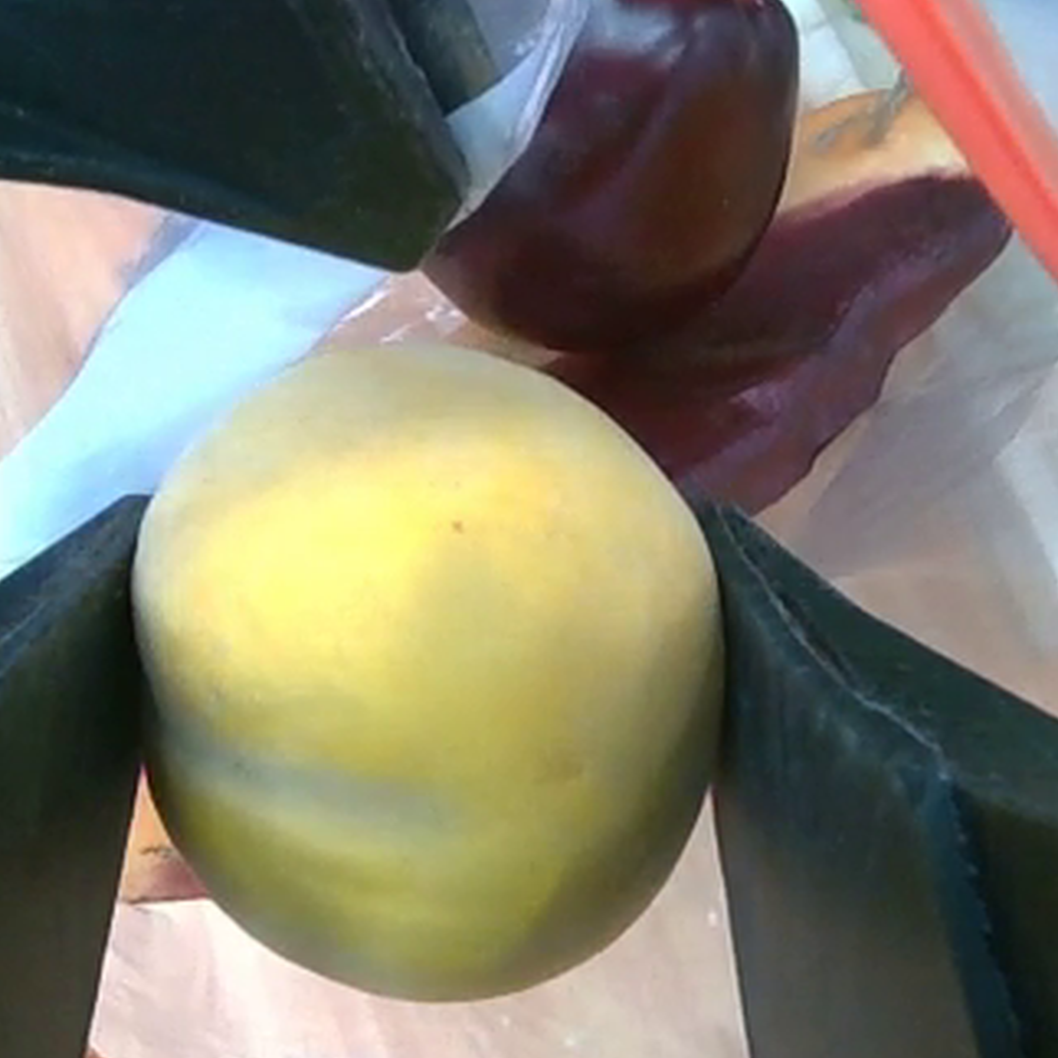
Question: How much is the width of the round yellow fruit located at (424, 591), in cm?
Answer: 5.3 centimeters

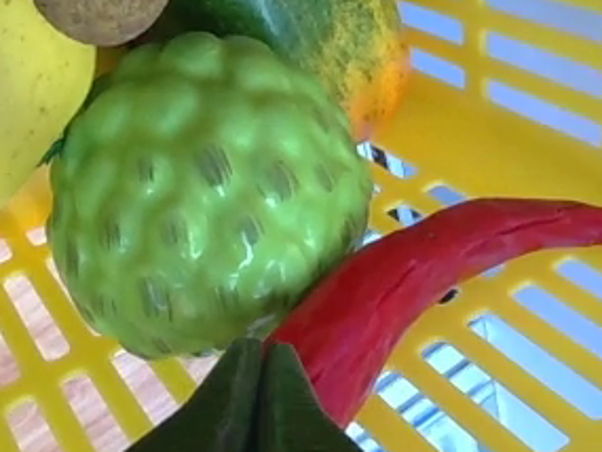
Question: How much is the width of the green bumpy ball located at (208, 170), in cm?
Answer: 7.5 centimeters

